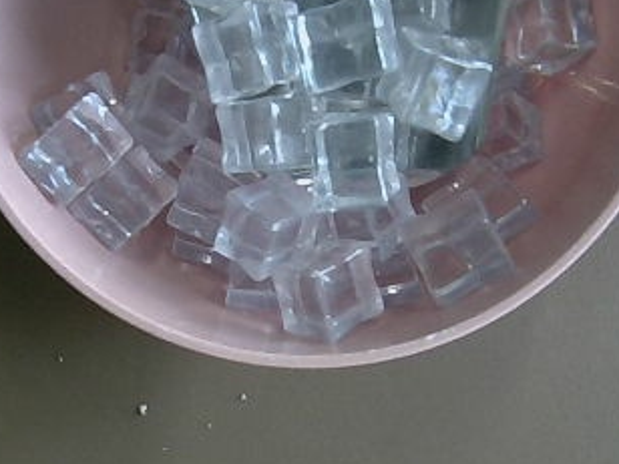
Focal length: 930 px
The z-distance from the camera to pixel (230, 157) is 10.4 inches.
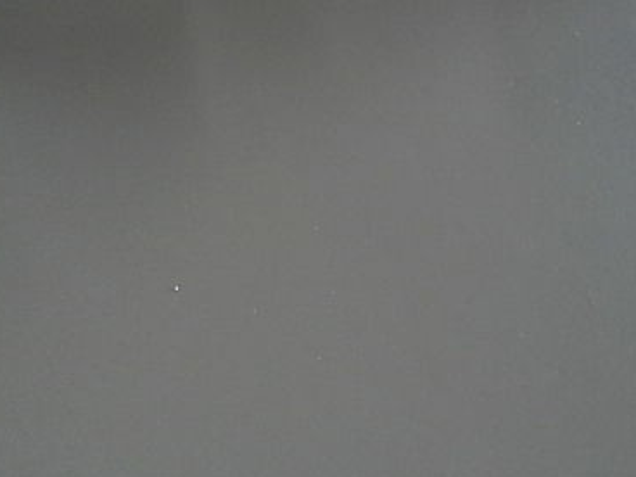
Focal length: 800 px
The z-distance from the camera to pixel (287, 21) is 13.4 inches.
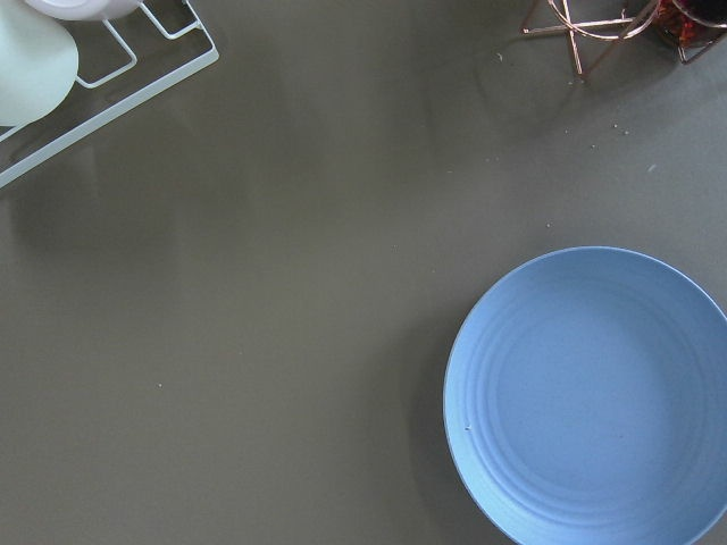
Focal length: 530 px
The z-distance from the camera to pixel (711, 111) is 16.9 inches.
